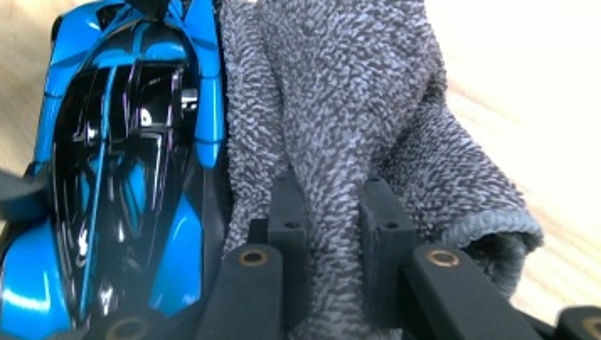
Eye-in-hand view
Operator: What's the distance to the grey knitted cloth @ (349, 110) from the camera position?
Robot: The depth is 0.078 m.
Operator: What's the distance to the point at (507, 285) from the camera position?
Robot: Roughly 0.087 m.
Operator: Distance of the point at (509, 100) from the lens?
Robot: Depth: 0.138 m.
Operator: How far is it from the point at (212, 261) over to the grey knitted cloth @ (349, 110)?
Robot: Around 0.049 m.
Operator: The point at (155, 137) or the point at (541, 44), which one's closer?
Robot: Pretty sure it's the point at (155, 137).
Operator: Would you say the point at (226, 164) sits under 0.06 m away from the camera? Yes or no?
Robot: no
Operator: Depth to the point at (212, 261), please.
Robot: Depth: 0.090 m.
